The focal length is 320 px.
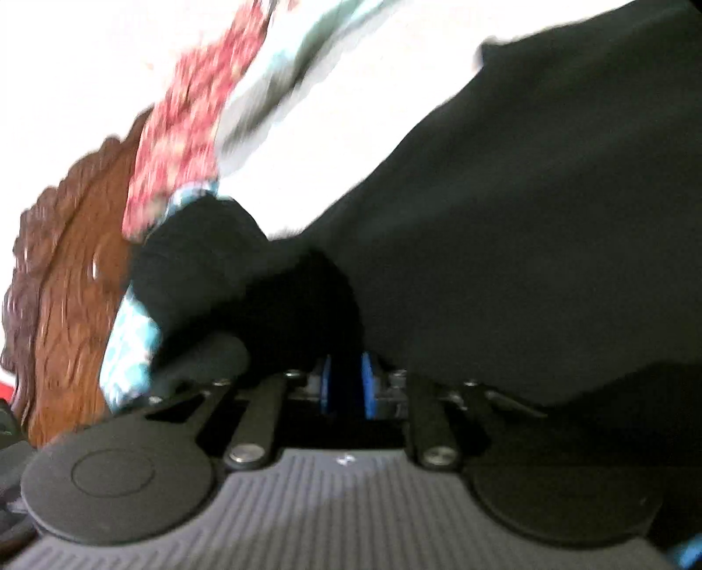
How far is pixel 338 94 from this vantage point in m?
0.37

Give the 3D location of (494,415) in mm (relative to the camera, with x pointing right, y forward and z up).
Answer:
(36, 67, -32)

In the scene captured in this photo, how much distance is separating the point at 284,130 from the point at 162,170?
18.81 inches

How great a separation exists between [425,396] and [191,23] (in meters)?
1.35

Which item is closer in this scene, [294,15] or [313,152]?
[313,152]

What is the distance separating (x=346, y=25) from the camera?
1.405 feet

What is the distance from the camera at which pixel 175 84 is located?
815 millimetres

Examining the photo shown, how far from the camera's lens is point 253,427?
0.06 m

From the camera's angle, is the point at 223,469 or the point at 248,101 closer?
the point at 223,469

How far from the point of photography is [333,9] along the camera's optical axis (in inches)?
16.17

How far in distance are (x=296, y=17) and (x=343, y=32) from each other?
0.12 meters

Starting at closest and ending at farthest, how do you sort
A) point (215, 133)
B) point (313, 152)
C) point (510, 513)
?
point (510, 513)
point (313, 152)
point (215, 133)

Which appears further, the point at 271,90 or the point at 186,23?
the point at 186,23

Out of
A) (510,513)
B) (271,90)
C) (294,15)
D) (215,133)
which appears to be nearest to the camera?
(510,513)

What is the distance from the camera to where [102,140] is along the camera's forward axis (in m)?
0.84

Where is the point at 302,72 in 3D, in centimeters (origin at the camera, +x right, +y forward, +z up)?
(-7.7, 53.7, 39.6)

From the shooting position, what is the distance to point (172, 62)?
3.077 feet

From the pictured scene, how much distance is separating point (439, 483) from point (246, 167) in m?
0.64

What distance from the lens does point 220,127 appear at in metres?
0.70

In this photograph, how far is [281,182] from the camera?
406 mm

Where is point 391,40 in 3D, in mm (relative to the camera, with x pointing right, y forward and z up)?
(57, 314, 285)

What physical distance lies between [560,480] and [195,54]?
1.18 metres

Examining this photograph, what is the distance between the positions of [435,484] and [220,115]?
87.7 centimetres
